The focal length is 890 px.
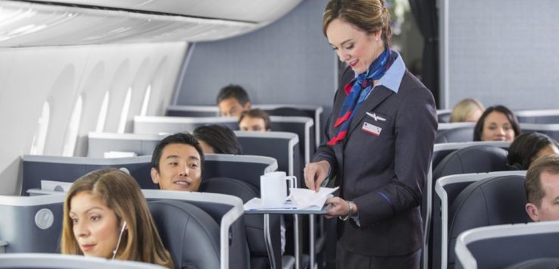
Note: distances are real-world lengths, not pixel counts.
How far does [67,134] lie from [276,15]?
114 inches

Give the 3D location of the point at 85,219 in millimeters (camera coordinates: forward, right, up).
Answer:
(3109, -679, -298)

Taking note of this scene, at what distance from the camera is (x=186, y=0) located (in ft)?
16.4

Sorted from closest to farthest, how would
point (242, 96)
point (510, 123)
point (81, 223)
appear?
point (81, 223)
point (510, 123)
point (242, 96)

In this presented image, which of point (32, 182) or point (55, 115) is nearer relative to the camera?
point (32, 182)

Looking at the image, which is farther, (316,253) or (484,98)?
(484,98)

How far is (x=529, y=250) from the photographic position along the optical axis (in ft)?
9.09

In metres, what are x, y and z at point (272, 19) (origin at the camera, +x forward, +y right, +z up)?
(8.87, -0.07, 1.15)

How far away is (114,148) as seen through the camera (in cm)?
609

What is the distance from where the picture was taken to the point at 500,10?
932cm

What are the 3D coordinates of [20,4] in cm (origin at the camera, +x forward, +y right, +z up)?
(338, -98, 49)

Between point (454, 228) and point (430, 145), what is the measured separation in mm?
726

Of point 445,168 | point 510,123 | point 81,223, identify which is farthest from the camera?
point 510,123

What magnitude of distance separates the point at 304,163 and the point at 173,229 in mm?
3856

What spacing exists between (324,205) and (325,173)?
8.5 inches

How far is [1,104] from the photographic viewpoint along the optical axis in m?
5.30

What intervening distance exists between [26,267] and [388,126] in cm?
155

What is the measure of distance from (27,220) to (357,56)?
4.77 feet

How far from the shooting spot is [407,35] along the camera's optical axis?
23.4m

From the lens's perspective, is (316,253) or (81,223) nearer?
(81,223)

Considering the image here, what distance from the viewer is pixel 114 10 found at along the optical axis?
4.29 metres

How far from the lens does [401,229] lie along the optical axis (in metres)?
3.33

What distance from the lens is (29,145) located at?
18.8 feet
